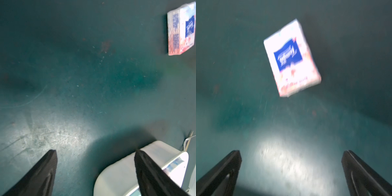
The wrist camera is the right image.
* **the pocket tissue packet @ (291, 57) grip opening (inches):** 2
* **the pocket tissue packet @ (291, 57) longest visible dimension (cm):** 8
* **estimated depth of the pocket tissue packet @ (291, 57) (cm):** 13
